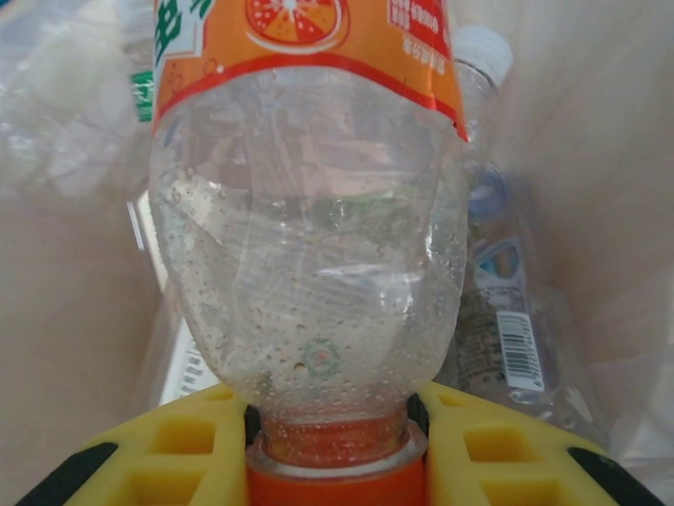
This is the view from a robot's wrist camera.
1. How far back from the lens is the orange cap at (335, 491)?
~5.3 centimeters
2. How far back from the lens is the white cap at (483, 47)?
~19.2 centimeters
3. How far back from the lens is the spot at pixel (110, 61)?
~17.1 centimeters
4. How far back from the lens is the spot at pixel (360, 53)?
~6.0 centimeters
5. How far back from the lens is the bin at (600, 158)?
~19.0 centimeters
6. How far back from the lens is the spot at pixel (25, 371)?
~15.0 centimeters
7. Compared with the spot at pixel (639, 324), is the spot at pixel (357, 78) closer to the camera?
Yes
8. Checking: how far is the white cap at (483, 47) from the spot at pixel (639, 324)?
~14.0 centimeters
